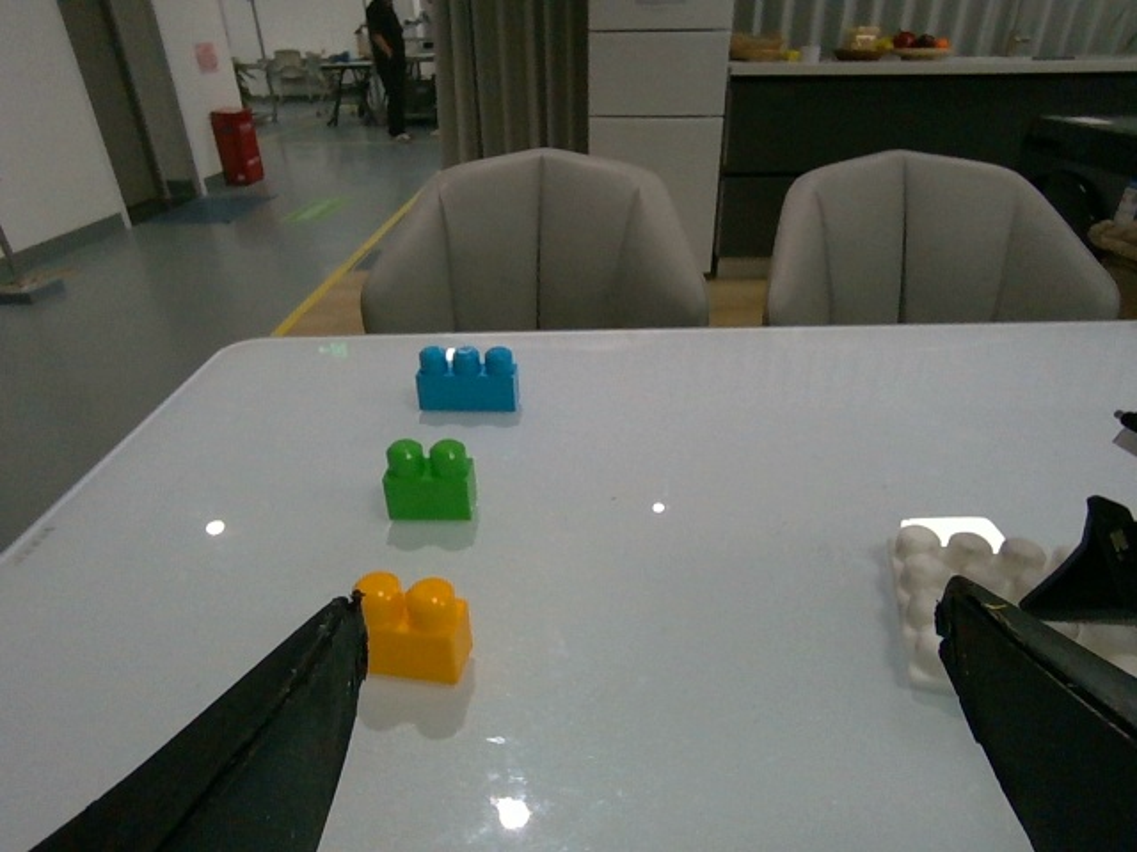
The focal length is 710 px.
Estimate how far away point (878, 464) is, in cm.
61.1
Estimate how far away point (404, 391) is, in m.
0.751
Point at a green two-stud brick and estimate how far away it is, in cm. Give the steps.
Position in the image: (432, 480)
Endpoints: (382, 480), (473, 480)
Size in the image = 473 - 382 = 91 px
Real size ~ 6.7 cm
Depth = focal length * real size / size in the image = 710 * 6.7 / 91 = 52.3 cm
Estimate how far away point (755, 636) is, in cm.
44.3
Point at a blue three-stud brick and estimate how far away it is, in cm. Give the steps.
Position in the image: (466, 378)
Endpoints: (416, 379), (516, 379)
Size in the image = 516 - 416 = 100 px
Real size ~ 9.8 cm
Depth = focal length * real size / size in the image = 710 * 9.8 / 100 = 69.6 cm
